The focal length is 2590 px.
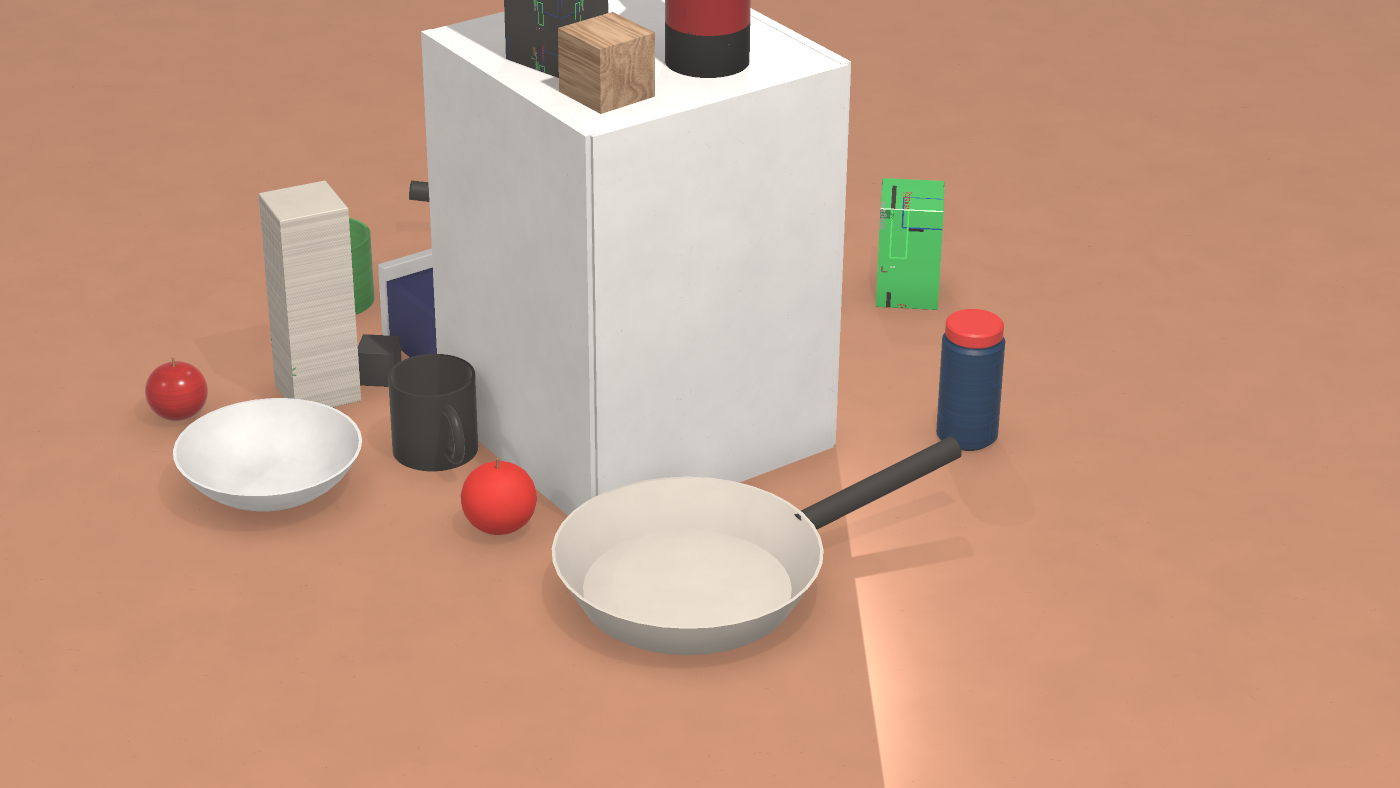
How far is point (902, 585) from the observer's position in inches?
91.32

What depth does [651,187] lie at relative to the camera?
2244mm

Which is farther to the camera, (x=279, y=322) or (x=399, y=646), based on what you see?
(x=279, y=322)

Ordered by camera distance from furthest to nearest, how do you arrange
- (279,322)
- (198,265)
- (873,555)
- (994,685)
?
(198,265) > (279,322) > (873,555) > (994,685)

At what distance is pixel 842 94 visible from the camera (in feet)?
7.642

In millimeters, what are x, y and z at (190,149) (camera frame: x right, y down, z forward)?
(-609, -292, 3096)

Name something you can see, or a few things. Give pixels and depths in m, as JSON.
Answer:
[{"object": "jar", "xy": [971, 378], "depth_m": 2.470}, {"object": "block", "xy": [377, 358], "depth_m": 2.599}]

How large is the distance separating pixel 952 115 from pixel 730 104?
38.92 inches

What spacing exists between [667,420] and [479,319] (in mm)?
215

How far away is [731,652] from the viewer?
7.317 ft

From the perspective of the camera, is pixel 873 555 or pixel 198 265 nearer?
pixel 873 555

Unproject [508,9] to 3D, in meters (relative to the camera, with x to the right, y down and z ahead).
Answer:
(-0.170, -0.341, 2.294)

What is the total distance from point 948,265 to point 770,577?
64.9cm

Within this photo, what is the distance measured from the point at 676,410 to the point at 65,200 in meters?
0.956

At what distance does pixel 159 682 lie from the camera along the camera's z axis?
2.187 m

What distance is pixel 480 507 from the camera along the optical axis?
2.349 meters

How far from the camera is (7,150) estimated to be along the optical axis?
3.089m

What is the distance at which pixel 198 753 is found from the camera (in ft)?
6.906
